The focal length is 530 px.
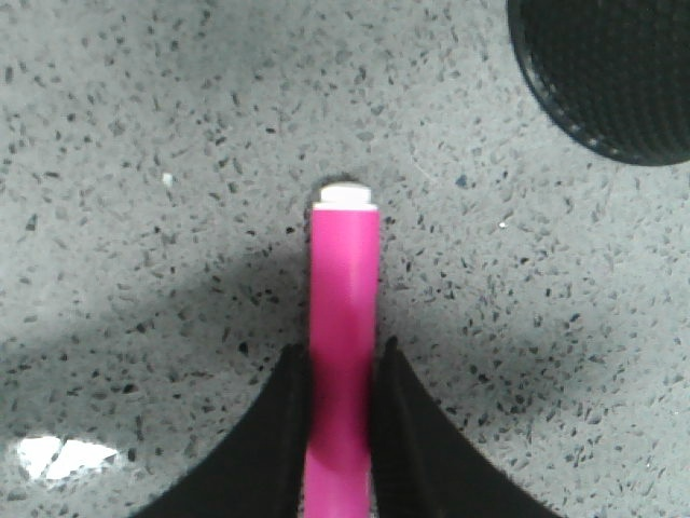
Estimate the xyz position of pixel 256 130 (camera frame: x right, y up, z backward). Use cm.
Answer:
(-2.0, 2.4, -11.9)

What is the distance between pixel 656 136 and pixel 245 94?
9.3cm

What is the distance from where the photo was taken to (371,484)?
118 millimetres

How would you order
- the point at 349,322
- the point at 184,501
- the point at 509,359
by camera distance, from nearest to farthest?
the point at 184,501 < the point at 349,322 < the point at 509,359

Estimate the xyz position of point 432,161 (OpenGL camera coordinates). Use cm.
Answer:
(2.1, 1.8, -12.7)

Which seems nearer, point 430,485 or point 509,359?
point 430,485

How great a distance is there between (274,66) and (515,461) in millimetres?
112

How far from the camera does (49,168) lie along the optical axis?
11.1 centimetres

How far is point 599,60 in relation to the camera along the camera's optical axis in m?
0.120

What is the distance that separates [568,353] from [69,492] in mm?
120

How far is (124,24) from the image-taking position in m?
0.113

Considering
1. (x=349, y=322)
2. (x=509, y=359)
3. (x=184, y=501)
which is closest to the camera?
(x=184, y=501)

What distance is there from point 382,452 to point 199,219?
61 mm

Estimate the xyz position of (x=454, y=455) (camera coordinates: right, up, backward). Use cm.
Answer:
(1.5, -3.1, -7.5)

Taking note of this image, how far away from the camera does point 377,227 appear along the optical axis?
4.34 inches

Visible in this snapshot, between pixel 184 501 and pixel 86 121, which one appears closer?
pixel 184 501

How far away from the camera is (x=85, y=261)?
11.3 centimetres

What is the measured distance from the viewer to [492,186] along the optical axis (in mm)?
130

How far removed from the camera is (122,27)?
113 millimetres

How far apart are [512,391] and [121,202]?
0.102 metres

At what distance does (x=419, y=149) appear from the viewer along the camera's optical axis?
12.6cm

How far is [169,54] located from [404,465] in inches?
3.68

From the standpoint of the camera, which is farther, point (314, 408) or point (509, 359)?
point (509, 359)
